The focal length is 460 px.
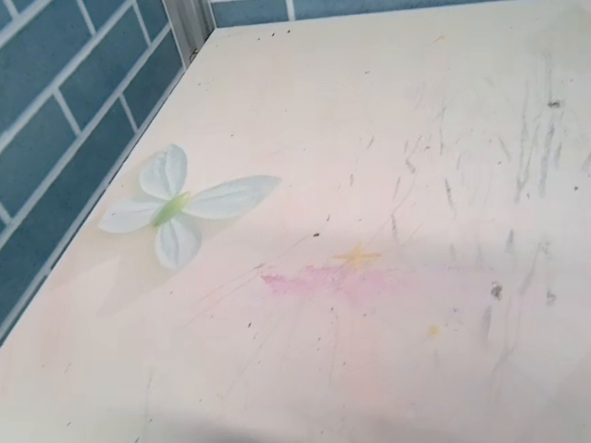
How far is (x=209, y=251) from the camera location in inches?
10.16

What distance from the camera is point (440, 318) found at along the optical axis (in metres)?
0.205

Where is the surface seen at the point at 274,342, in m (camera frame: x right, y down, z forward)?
(-0.010, 0.054, 0.210)

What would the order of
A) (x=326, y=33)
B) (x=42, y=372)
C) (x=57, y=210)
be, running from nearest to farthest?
(x=42, y=372) < (x=57, y=210) < (x=326, y=33)

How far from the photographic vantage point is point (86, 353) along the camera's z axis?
0.728 feet

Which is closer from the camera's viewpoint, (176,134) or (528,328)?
(528,328)

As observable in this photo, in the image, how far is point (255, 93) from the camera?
36.9cm

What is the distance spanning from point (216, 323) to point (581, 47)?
285mm

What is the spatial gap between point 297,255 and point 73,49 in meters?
0.266

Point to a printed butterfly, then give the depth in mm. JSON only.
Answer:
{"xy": [175, 205], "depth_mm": 289}

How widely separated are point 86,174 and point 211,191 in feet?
0.522

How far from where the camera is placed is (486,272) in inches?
8.61

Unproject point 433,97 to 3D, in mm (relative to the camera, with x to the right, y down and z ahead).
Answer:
(87, -72, 323)

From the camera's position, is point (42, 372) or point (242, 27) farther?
point (242, 27)

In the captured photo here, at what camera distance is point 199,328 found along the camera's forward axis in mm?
222

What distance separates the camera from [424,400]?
0.592 ft

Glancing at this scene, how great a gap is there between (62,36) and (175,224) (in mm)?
196

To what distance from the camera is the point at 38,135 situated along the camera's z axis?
0.345 m
